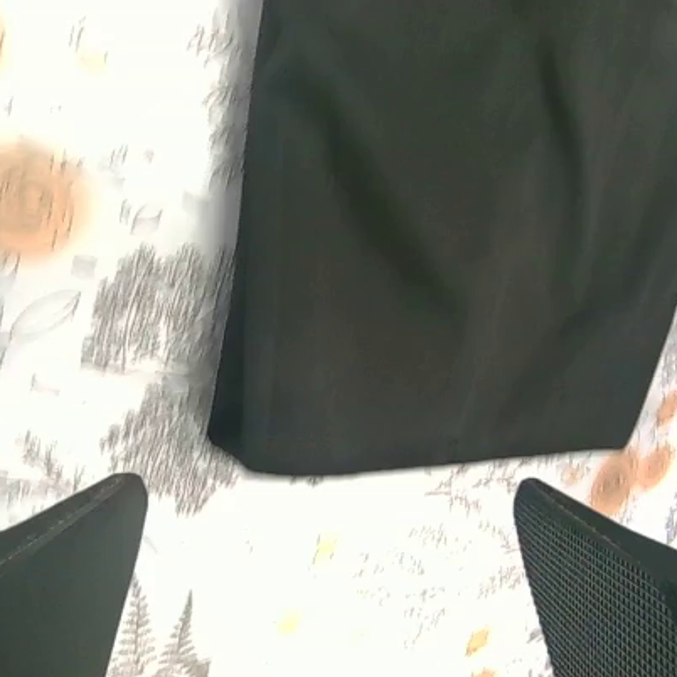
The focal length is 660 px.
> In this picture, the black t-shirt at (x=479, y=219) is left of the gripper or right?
right
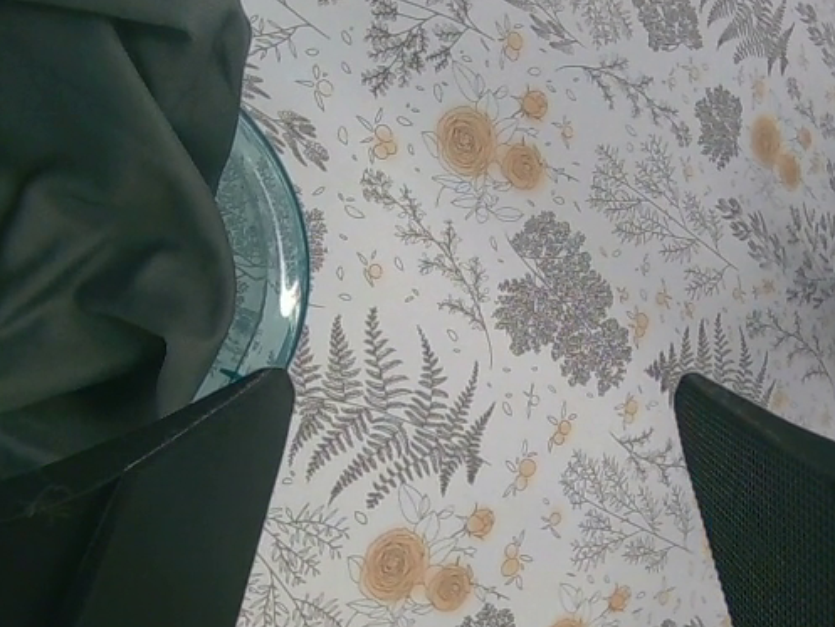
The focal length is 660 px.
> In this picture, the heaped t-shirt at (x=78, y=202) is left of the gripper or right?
left
